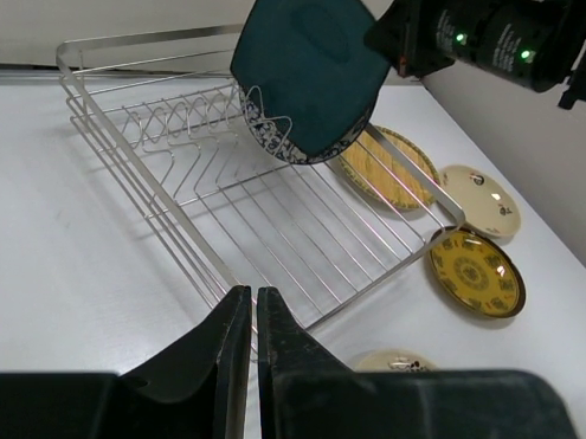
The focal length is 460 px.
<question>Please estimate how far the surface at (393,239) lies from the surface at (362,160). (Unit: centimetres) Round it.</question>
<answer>14 centimetres.</answer>
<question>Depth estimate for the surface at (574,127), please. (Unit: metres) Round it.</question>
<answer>0.80 metres.</answer>
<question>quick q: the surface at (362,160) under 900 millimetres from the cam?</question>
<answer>Yes.</answer>
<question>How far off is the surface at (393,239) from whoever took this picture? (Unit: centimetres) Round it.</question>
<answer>64 centimetres.</answer>
